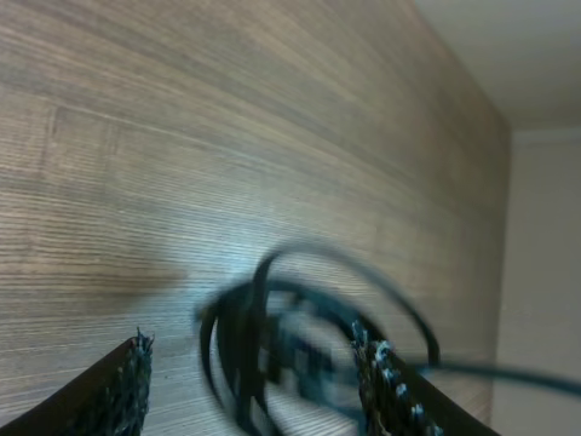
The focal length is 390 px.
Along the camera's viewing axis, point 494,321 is 87.4 centimetres out.
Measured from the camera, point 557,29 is 56.7 centimetres away.
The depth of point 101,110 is 22.7 centimetres.
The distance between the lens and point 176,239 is 26.9 centimetres.
